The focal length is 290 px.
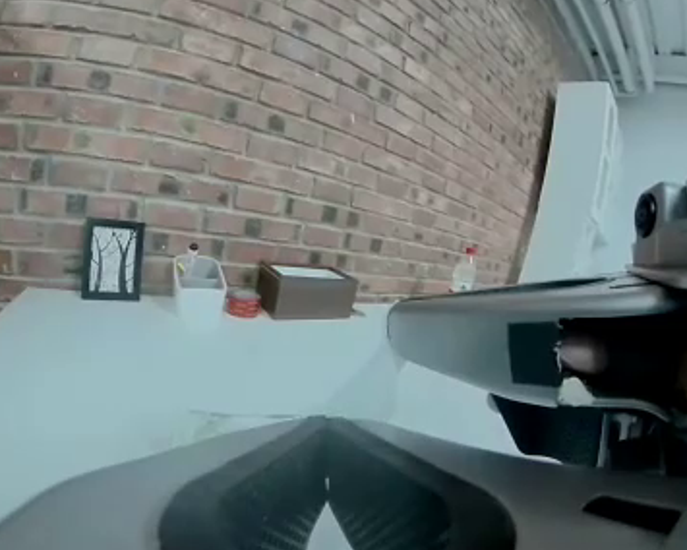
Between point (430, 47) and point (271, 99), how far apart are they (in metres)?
0.550

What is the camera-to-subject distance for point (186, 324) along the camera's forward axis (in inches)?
18.11

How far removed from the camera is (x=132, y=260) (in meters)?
0.473

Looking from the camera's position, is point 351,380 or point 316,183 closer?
point 351,380

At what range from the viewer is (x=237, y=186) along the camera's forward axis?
0.574m

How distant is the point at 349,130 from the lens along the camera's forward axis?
2.223ft

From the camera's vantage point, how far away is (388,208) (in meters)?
0.815

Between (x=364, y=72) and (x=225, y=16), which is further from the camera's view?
(x=364, y=72)

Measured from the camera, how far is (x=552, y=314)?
0.070m

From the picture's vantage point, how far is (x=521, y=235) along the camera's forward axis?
4.415 feet

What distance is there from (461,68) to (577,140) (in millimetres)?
737

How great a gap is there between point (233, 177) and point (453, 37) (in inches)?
33.44

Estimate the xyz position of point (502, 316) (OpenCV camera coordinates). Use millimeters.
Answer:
(47, 12, 81)

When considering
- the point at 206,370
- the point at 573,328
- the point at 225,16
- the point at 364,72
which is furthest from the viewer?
the point at 364,72

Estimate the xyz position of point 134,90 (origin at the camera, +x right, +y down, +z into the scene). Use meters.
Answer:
(-0.377, -0.342, 0.406)

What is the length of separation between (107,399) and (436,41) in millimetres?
1125

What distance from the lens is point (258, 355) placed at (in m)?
0.435

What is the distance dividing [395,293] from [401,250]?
14.0cm

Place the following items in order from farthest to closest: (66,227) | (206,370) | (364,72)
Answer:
(364,72)
(66,227)
(206,370)

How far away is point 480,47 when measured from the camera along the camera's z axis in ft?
2.795

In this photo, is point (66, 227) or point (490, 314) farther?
point (66, 227)

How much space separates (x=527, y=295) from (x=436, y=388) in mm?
434

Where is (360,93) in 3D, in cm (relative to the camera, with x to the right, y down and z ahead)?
(4.8, -45.2, 66.3)
